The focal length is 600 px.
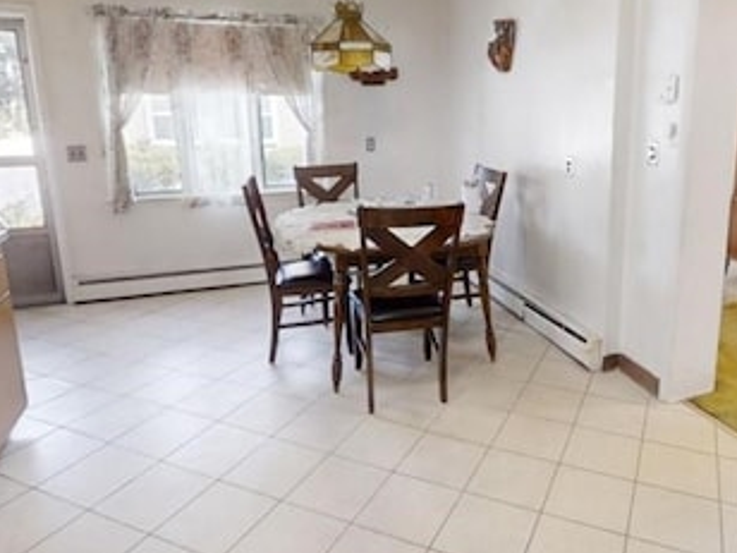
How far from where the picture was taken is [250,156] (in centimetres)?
475

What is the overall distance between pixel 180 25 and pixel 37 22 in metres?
0.84

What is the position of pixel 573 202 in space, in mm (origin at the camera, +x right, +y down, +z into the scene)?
(1166, -418, 3185)

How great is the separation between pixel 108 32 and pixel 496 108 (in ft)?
8.77

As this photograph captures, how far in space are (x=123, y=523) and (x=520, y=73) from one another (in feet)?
10.1

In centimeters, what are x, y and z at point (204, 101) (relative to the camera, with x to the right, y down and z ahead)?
(-116, -130, 455)

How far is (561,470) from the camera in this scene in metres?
2.33

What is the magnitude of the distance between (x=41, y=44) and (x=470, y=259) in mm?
3175

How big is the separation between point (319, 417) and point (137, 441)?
76 cm

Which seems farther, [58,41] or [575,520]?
[58,41]

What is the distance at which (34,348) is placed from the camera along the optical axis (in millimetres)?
3955

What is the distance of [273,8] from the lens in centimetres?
444

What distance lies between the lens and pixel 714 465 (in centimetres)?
225

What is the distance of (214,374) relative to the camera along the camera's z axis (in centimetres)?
342

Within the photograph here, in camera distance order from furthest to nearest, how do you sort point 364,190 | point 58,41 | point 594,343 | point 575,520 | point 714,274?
point 364,190 > point 58,41 > point 594,343 > point 714,274 > point 575,520

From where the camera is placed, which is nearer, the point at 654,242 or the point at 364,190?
the point at 654,242

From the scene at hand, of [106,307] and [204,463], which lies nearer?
[204,463]

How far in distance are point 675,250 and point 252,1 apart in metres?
3.48

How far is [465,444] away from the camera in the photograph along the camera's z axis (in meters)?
2.57

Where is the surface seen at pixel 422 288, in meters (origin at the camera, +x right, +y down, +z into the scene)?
(0.28, 0.05, 2.84)

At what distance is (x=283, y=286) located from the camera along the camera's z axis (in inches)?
132

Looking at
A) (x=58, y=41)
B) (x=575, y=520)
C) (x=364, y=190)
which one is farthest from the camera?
(x=364, y=190)

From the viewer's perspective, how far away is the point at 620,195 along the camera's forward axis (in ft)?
9.22
